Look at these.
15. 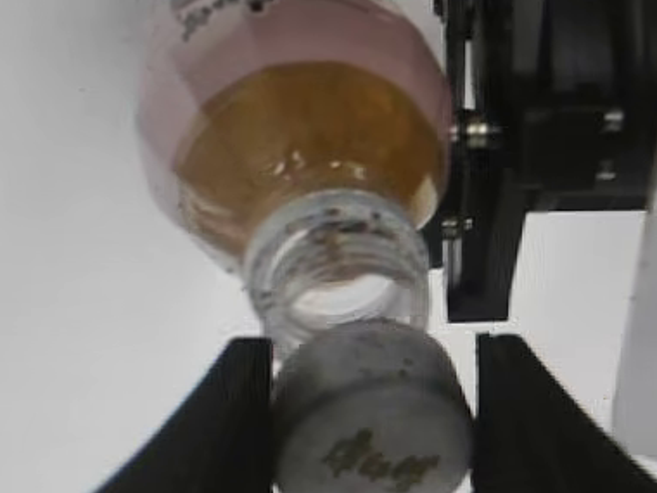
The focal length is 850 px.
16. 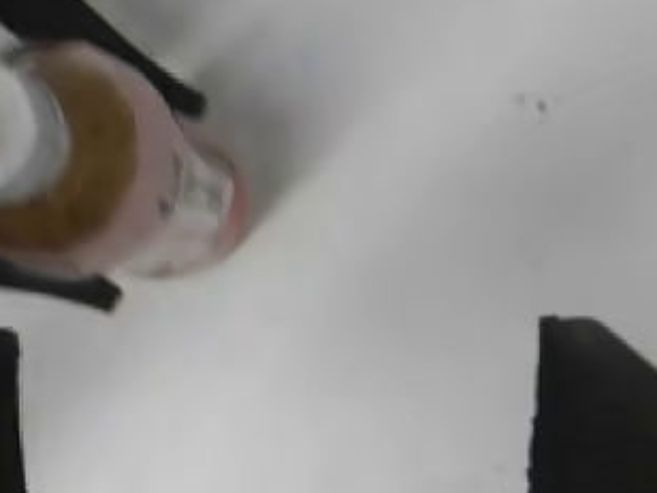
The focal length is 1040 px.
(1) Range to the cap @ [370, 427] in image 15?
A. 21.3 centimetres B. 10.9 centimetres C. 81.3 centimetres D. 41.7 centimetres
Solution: B. 10.9 centimetres
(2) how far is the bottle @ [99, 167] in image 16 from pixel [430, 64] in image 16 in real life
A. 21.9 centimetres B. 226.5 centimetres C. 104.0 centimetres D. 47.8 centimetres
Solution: A. 21.9 centimetres
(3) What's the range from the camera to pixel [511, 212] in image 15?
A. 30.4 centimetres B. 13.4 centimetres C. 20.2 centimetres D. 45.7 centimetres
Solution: C. 20.2 centimetres
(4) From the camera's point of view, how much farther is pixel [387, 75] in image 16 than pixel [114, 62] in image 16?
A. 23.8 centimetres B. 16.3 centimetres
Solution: B. 16.3 centimetres
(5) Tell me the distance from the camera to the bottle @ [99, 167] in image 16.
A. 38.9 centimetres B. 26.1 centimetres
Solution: B. 26.1 centimetres
